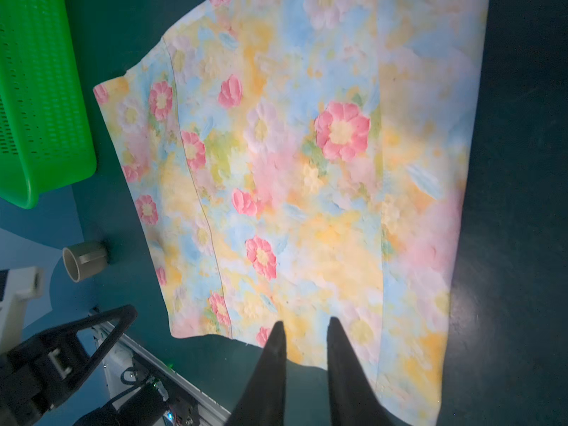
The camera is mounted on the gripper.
Tell me how far into the scene the spot at (526, 350) sits, measured from the camera. Report lengths in inches. Just the number. 6.3
Tell me how far into the scene the spot at (17, 360) sits, measured from the camera. Report lengths in inches. Just the number. 9.3
Tell me how far into the scene the spot at (238, 194) sits, measured from the camera. Report lengths in inches. Just the number. 10.3
